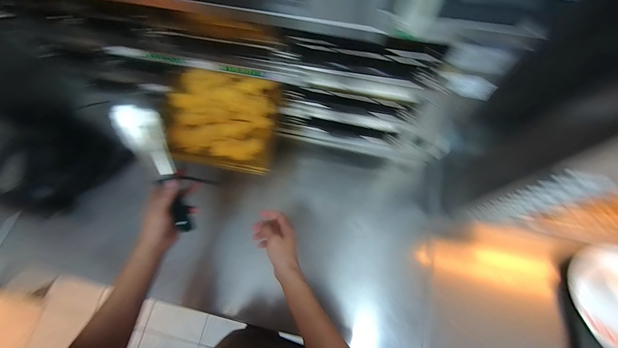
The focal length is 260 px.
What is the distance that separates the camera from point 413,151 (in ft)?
2.397

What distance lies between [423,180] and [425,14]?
499mm

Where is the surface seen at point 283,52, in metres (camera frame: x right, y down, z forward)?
(-0.048, -0.233, 0.508)

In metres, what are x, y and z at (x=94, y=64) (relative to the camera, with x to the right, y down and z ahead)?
(-0.545, -0.278, 0.672)

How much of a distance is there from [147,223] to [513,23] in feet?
2.070

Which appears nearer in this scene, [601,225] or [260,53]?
[260,53]

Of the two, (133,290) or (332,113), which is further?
(332,113)

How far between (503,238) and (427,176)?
0.280 m

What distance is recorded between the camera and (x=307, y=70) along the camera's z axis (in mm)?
524

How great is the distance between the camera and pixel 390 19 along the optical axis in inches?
13.88

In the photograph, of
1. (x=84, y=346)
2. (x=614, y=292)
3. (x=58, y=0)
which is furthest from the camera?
(x=614, y=292)

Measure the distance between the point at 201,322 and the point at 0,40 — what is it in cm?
125.3

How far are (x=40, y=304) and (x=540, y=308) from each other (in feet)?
6.985

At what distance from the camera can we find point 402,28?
14.28 inches

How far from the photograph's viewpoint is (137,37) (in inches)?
21.85

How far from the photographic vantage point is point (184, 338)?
1259mm

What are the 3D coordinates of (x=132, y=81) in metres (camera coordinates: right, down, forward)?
(-0.469, -0.244, 0.700)

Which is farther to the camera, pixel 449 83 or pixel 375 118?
pixel 375 118

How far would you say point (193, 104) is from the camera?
1.899ft

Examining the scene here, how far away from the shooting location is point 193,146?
1.903ft

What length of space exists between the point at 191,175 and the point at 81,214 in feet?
1.267

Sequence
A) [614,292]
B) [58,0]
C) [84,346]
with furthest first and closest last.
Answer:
[614,292]
[58,0]
[84,346]

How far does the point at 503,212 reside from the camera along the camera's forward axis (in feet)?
1.873
